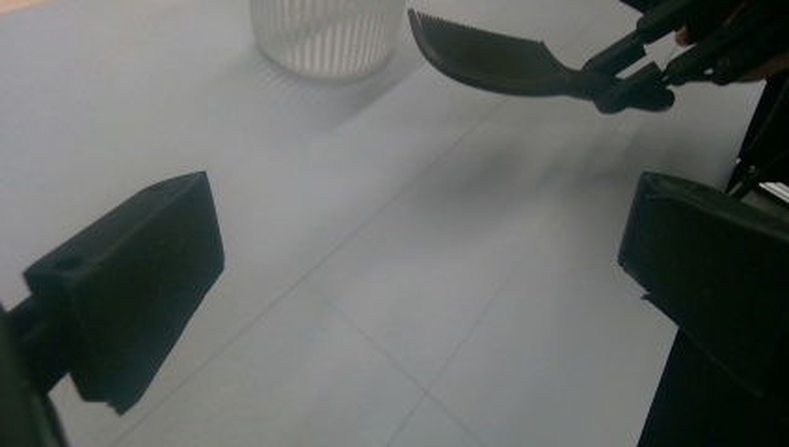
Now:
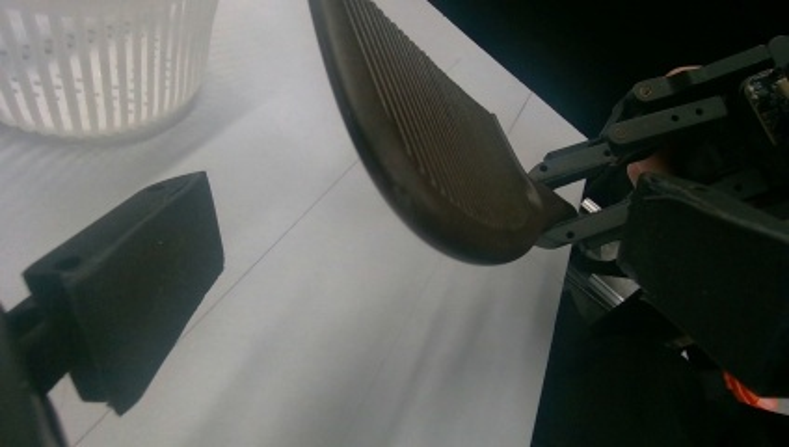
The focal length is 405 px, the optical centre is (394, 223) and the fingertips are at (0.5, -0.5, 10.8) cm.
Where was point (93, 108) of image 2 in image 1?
[331, 59]
